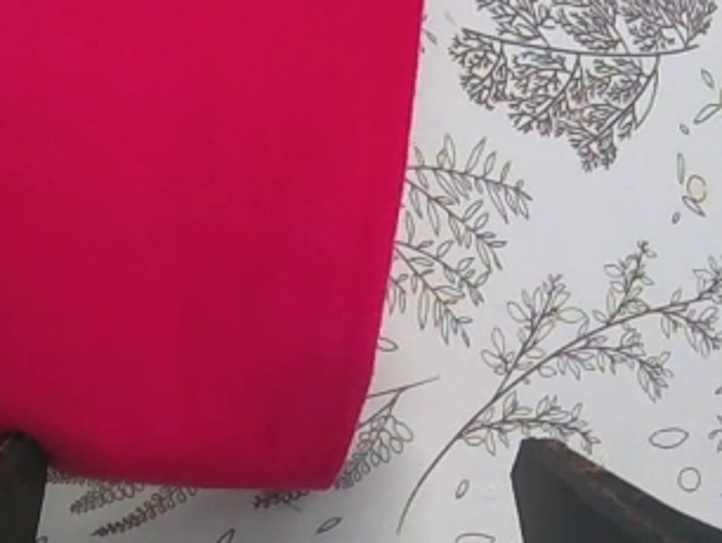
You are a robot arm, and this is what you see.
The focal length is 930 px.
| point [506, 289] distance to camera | 19.5 cm |
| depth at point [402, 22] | 17.1 cm |
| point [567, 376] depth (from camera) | 20.0 cm |
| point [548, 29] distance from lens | 20.8 cm |
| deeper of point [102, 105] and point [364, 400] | Point [364, 400] |
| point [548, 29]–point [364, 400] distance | 9.2 cm |
